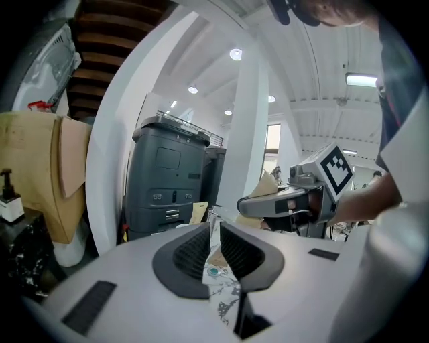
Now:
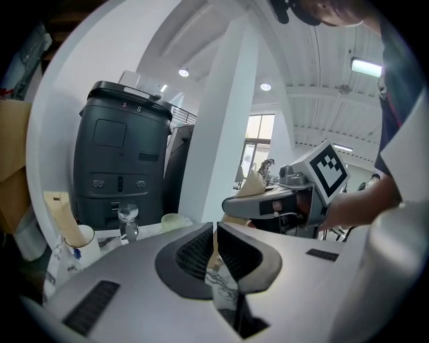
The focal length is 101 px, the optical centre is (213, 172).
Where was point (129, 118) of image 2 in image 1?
[181, 147]
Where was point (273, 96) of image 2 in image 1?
[277, 107]
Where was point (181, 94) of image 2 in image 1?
[191, 109]
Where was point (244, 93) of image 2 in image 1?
[262, 127]
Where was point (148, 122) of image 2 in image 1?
[194, 150]
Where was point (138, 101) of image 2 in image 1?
[187, 134]
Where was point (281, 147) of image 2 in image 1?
[288, 155]
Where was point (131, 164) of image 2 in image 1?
[183, 181]
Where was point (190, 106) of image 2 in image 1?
[200, 120]
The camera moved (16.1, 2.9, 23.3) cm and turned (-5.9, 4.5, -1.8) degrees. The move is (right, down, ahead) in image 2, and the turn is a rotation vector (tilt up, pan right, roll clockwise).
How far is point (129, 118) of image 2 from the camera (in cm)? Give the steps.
In image 1: (181, 147)
Lens distortion: too large to triangulate
Depth ≈ 38.0 cm
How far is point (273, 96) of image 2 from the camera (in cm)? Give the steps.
In image 1: (277, 107)
Lens distortion: too large to triangulate
Depth ≈ 363.5 cm
